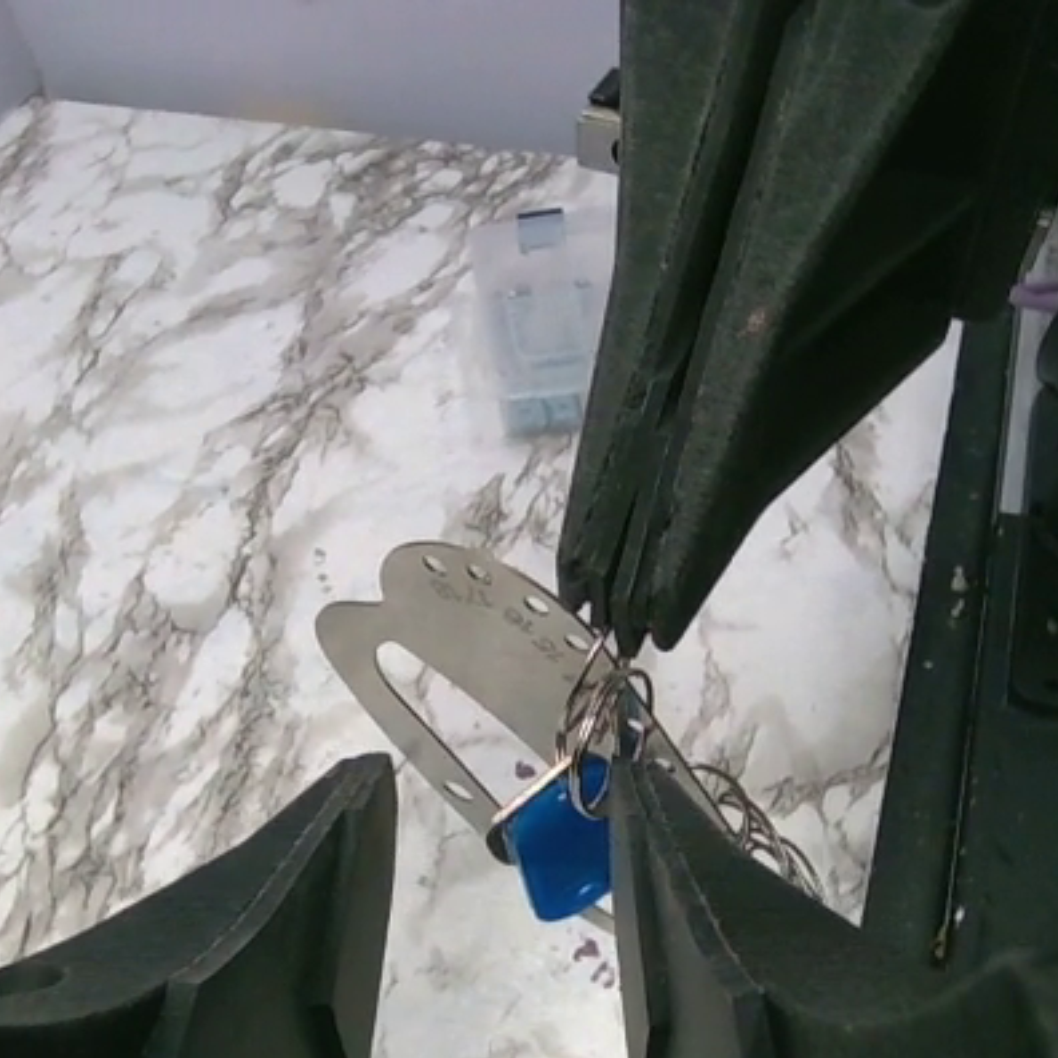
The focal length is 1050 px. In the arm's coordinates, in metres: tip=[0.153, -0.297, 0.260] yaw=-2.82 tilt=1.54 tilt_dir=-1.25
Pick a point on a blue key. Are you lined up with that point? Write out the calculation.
Blue key: pixel (557, 816)
Where the gripper would land if lowered vertically: (514, 848)
Error right in the picture: about 0.007 m
Error up in the picture: about 0.004 m
Picture right, in the arm's axes = (cos(yaw), sin(yaw)) = (cos(-2.82), sin(-2.82)) = (-0.949, -0.316)
Picture up, in the arm's axes = (-sin(yaw), cos(yaw)) = (0.316, -0.949)
Move = error right * picture right + error up * picture up = 0.007 * (-0.949, -0.316) + 0.004 * (0.316, -0.949) = (-0.005, -0.006) m
Target = tip + move = (0.153, -0.297) + (-0.005, -0.006) = (0.148, -0.303) m
Distance to move = sqrt((-0.005)^2 + (-0.006)^2) = 0.008 m
Lined up (within 0.02 m)? 0.008 < 0.02, so yes
